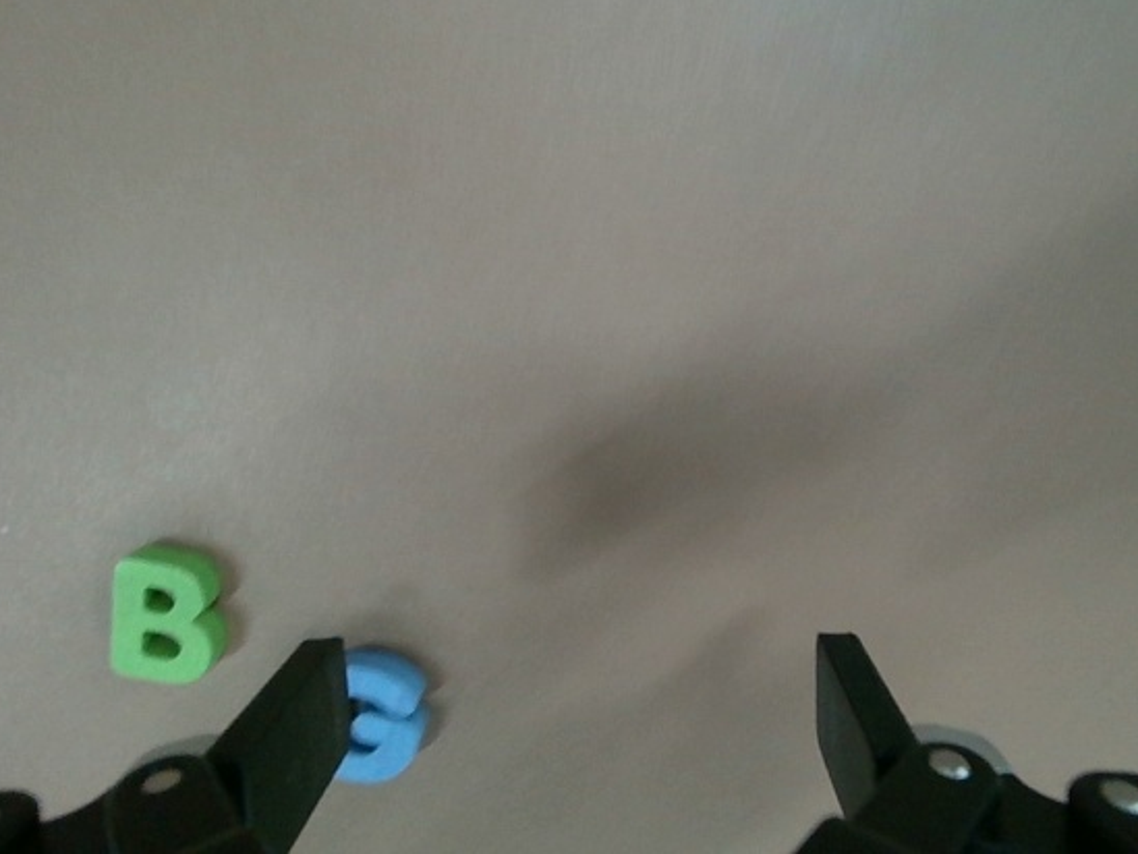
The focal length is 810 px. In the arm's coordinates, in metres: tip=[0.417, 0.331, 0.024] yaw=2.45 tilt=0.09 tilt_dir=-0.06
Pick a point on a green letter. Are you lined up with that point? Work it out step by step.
Green letter: pixel (166, 635)
Going straight down, the gripper lands at: (597, 587)
Offset right in the picture ≈ -0.108 m
Offset up in the picture ≈ -0.013 m
Picture right, in the arm's axes = (cos(yaw), sin(yaw)) = (cos(2.45), sin(2.45)) = (-0.770, 0.638)
Picture up, in the arm's axes = (-sin(yaw), cos(yaw)) = (-0.638, -0.770)
Move = offset right · picture right + offset up · picture up = -0.108 · (-0.770, 0.638) + (-0.013) · (-0.638, -0.770) = (0.091, -0.059) m
Target = tip + move = (0.417, 0.331) + (0.091, -0.059) = (0.508, 0.272) m
Length of the move = √(0.091² + (-0.059)²) = 0.108 m
Lined up (within 0.02 m)? 0.108 ≥ 0.02, so no
